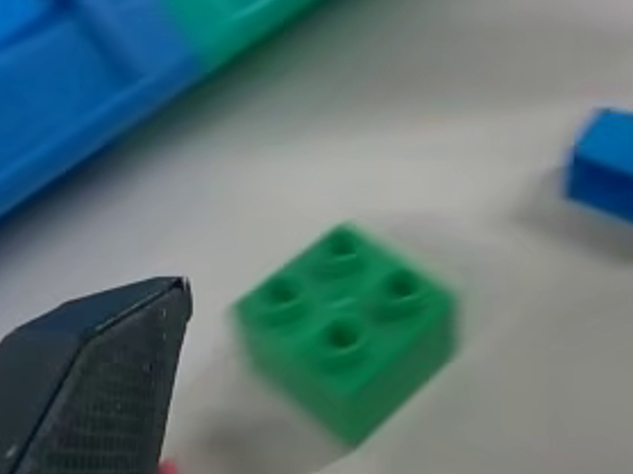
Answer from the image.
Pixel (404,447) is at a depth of 17 cm.
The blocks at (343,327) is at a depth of 17 cm.
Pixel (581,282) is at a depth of 19 cm.
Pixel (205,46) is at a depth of 22 cm.
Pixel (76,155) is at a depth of 21 cm.
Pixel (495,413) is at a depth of 17 cm.
